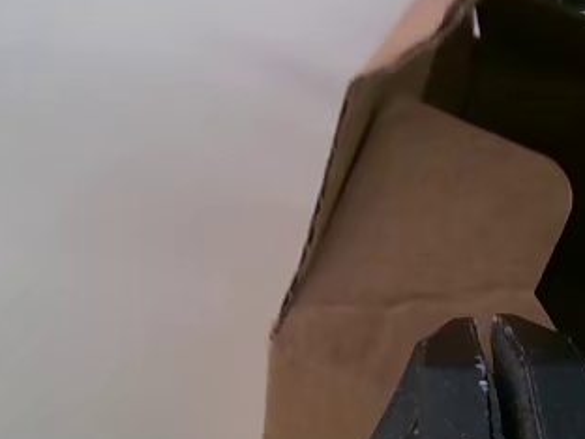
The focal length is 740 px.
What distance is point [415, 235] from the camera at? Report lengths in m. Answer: 0.109 m
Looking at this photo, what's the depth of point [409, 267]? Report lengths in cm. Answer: 10.8 cm
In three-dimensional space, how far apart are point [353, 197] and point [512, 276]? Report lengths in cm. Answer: 2.7 cm
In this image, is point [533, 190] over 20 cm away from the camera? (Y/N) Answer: N
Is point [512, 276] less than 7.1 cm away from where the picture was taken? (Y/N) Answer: N
